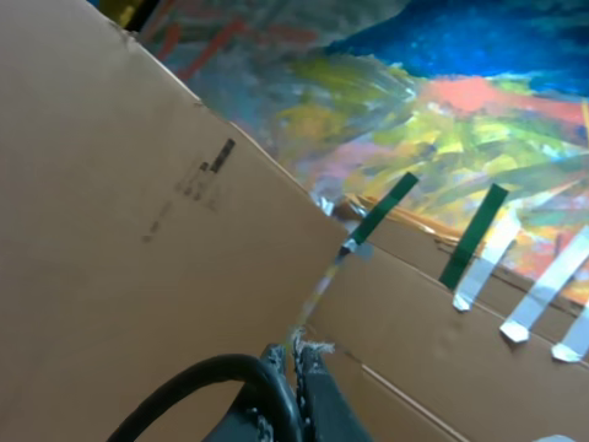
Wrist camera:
Pixel (x=365, y=227) closer than pixel (x=61, y=209)?
No.

Please verify whether the lens is less than 40 centimetres from pixel (x=490, y=302).
No.

How big is the depth gap between pixel (x=403, y=259) and pixel (x=74, y=145)? Roughly is fine. Write numbers in words.
Sixty-four centimetres.

Need the farther of pixel (x=44, y=133) and pixel (x=417, y=139) from the camera.
Pixel (x=417, y=139).

